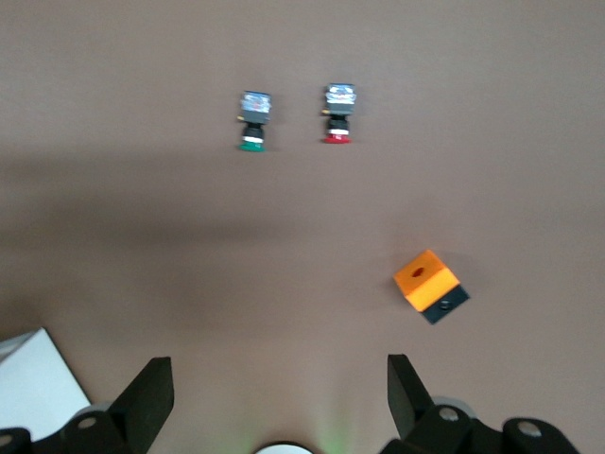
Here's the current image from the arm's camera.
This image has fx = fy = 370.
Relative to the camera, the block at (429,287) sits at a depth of 52 centimeters.
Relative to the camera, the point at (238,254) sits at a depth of 58 centimeters.
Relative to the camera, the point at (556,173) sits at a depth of 55 centimeters.
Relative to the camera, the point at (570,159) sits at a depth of 54 centimeters.
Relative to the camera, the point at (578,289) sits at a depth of 61 centimeters.
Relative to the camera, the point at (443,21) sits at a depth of 48 centimeters.
